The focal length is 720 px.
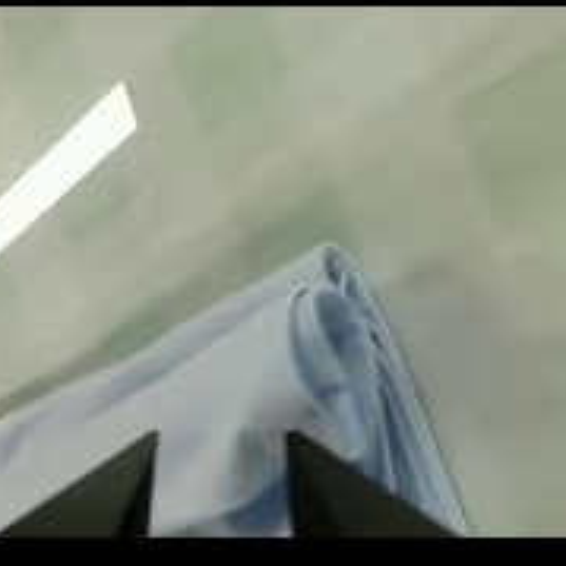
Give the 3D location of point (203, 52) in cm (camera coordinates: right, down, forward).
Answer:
(-2.7, -7.7, 24.4)

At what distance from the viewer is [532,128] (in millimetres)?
189

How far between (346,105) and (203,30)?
6.2cm

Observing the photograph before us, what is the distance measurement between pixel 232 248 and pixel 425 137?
0.238 ft

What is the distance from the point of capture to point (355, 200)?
0.712 feet

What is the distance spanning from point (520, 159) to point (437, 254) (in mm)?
32

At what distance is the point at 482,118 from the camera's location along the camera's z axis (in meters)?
0.20

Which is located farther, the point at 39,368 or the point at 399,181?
the point at 39,368

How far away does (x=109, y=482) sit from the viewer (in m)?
0.15

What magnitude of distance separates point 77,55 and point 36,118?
0.03 metres

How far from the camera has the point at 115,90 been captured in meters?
0.27

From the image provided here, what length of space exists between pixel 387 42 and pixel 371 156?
3.1cm

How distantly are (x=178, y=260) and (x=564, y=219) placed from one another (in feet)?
0.41

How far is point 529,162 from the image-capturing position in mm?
190

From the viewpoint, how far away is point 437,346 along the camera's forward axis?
204 mm

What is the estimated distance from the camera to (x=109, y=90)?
27.0cm

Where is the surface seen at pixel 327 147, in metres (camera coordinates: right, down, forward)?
(0.013, -0.041, 0.221)

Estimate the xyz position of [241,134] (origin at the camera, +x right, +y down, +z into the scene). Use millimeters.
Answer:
(-13, -48, 238)

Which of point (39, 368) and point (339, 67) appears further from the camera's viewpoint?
point (39, 368)

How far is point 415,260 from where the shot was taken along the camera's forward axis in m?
0.21
